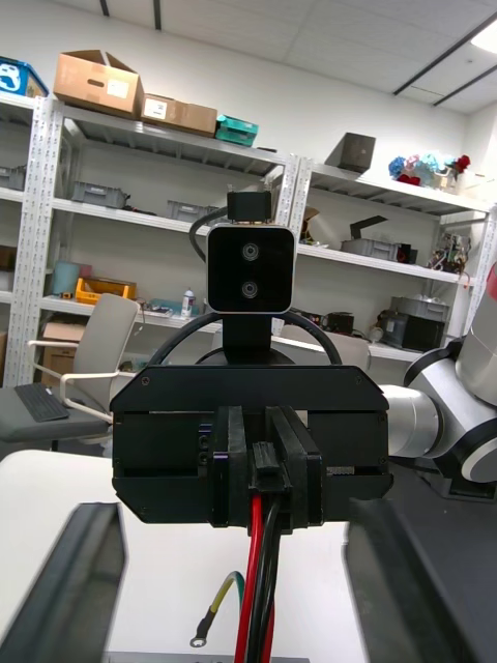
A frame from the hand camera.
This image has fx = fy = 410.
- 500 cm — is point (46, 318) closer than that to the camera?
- Yes
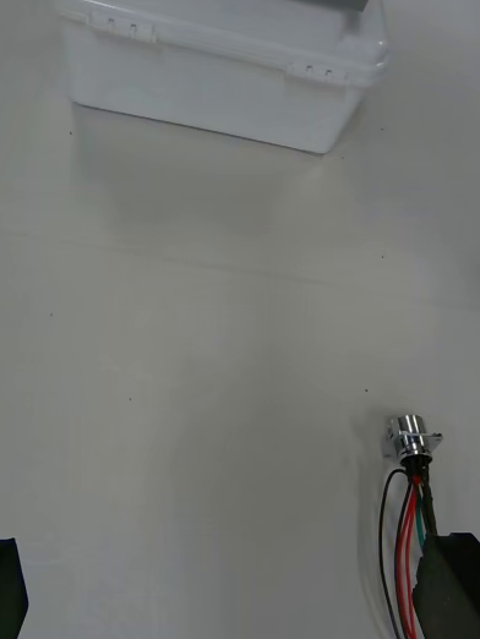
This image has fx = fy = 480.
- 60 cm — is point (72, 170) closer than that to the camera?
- Yes
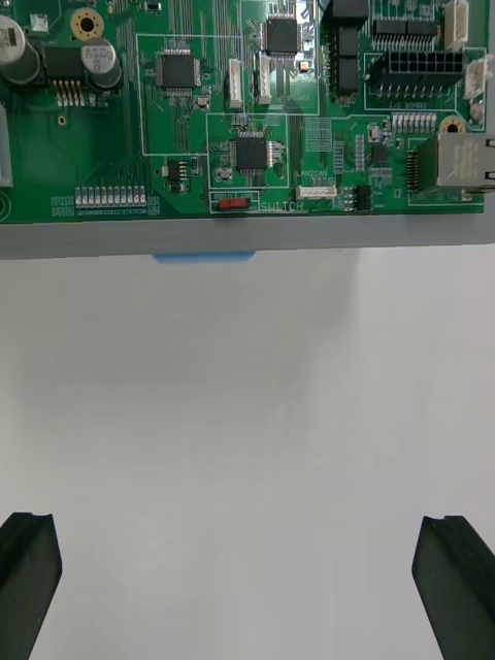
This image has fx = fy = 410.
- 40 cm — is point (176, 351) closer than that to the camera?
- Yes
